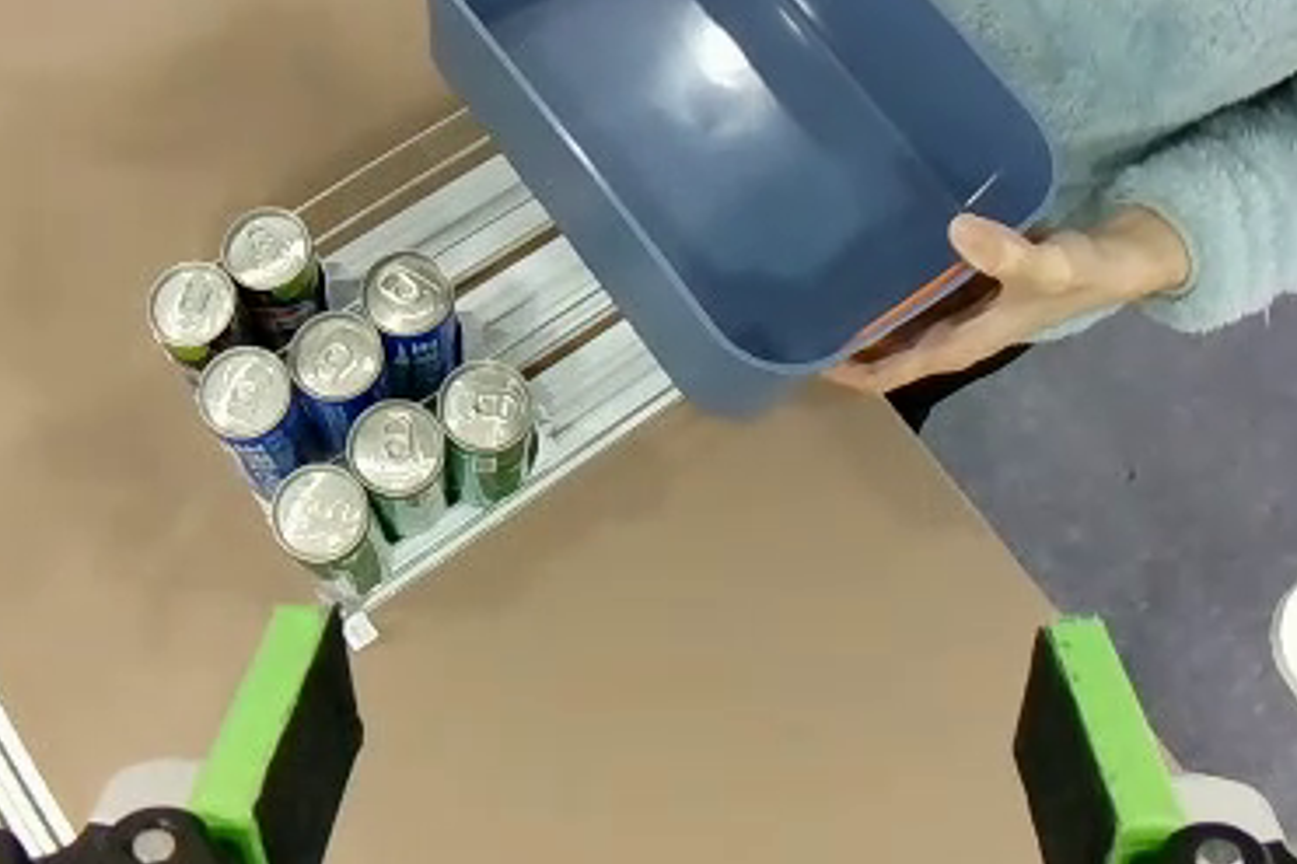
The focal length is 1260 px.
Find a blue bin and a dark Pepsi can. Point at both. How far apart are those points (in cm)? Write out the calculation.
Blue bin: pixel (732, 103), depth: about 65.6 cm
Dark Pepsi can: pixel (337, 348), depth: about 66.1 cm
Difference in the image plane: about 24.7 cm
Depth difference = 66.1 - 65.6 = 0.5 cm
Total distance = sqrt(difference in the image plane^2 + depth difference^2) = sqrt(24.7^2 + 0.5^2) = 24.7 cm
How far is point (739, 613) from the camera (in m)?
0.771
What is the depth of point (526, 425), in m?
0.661
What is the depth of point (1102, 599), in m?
1.745
